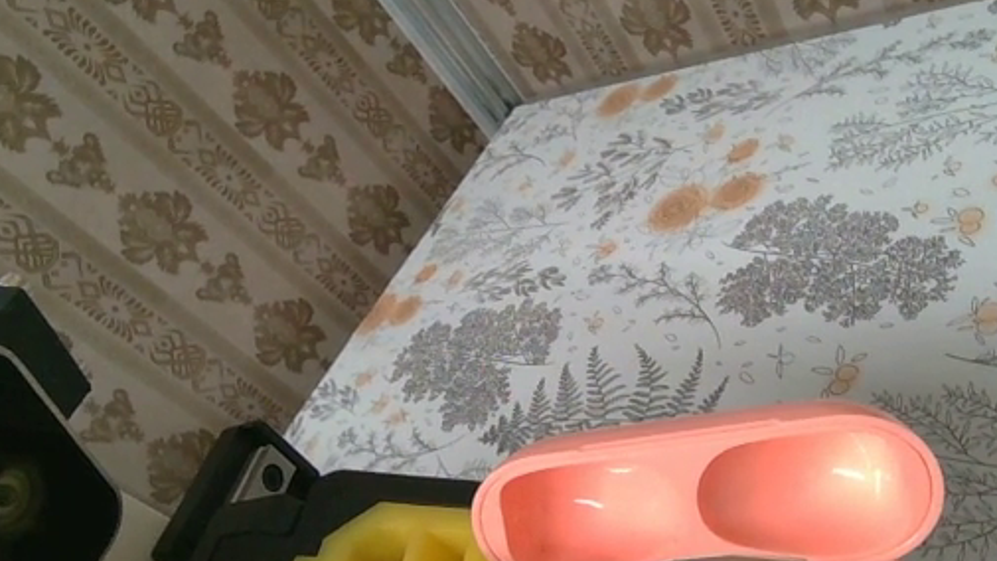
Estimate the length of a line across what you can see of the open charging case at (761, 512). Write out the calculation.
Actual size: about 5.2 cm
Opposite edges: (509, 459), (916, 546)
Size in the image = sqrt((916 - 509)^2 + (546 - 459)^2) = 416 px
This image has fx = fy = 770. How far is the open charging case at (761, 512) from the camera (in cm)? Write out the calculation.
Distance from the camera = focal length * actual size / size in the image = 770 * 5.2 / 416 = 9.6 cm
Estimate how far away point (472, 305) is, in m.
0.569
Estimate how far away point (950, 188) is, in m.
0.373
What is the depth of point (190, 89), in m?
0.620
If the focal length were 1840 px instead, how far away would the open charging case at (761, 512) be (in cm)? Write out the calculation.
Distance from the camera = focal length * actual size / size in the image = 1840 * 5.2 / 416 = 23.0 cm
